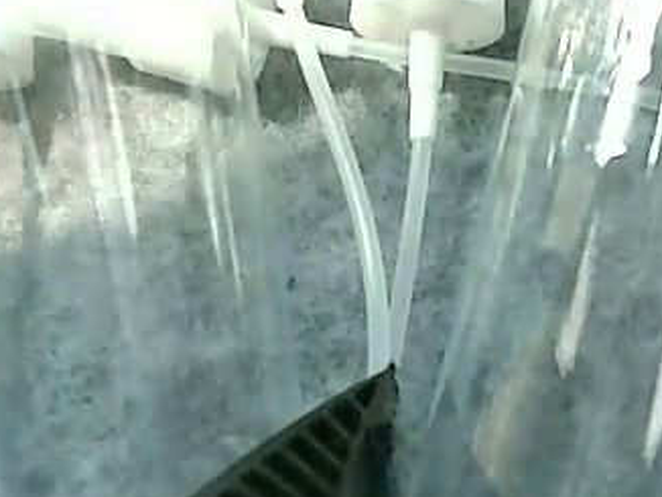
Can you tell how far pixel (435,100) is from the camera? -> around 5.5 inches
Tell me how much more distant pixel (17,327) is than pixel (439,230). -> around 1.0 inches
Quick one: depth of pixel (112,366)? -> around 6.4 inches
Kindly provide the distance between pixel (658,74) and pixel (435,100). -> around 1.3 inches
